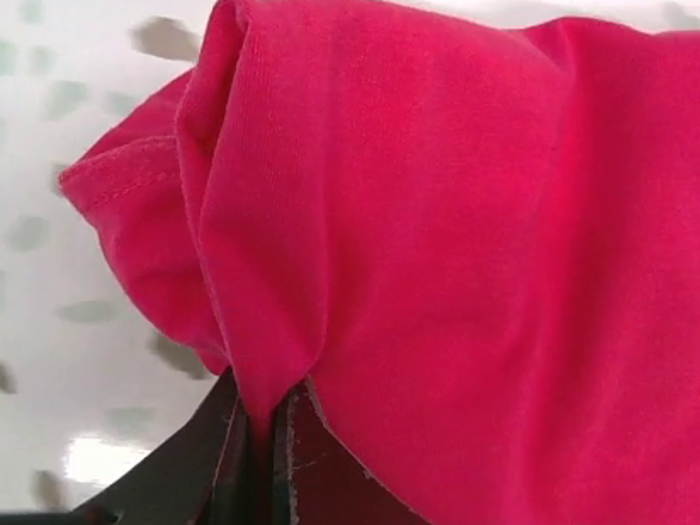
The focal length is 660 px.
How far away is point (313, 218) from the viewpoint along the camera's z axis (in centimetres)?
13.1

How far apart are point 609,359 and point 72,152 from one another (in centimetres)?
16.1

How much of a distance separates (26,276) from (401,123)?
11.7 centimetres

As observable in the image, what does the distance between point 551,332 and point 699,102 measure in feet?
0.241

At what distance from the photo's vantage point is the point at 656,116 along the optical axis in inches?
7.24

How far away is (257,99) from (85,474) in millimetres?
129

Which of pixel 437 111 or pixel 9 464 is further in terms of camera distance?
pixel 9 464

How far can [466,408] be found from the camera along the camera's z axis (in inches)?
6.70

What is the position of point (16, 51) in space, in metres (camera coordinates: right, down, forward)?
(-0.096, -0.061, 0.184)

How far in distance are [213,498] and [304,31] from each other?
0.093 metres

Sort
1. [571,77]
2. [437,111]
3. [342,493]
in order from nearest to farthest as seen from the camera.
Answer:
[342,493] → [437,111] → [571,77]

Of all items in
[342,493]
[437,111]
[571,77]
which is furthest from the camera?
[571,77]

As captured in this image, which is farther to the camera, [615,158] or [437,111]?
[615,158]

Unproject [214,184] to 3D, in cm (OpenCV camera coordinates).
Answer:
(-2.4, -1.4, 11.7)

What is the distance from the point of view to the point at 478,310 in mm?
171

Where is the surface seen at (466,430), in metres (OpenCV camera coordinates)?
(0.029, 0.043, 0.170)

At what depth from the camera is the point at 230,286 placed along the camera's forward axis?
12.0 centimetres

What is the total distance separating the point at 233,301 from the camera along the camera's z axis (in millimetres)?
120

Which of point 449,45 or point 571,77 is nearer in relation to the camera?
point 449,45

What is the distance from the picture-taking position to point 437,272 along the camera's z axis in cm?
16.4

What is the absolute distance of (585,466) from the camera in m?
0.183

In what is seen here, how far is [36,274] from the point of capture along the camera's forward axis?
186 millimetres
